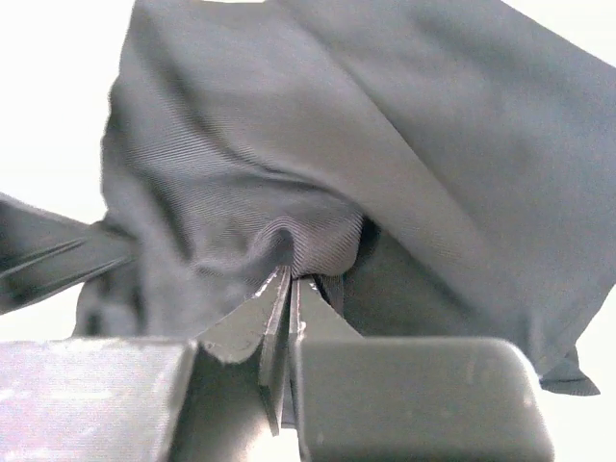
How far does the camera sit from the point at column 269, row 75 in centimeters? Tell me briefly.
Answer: Maybe 17.4 centimetres.
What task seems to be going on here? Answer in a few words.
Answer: gripping and handling fabric
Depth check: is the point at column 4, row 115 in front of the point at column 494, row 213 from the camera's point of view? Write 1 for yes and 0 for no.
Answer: 0
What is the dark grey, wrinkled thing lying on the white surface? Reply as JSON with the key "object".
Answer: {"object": "cloth"}
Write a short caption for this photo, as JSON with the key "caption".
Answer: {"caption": "A gripper pinches a bunched-up dark grey cloth against a bright white background."}
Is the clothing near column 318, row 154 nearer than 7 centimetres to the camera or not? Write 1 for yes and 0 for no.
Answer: 0
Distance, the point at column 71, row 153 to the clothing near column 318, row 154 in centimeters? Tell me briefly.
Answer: It comes to 21.6 centimetres.
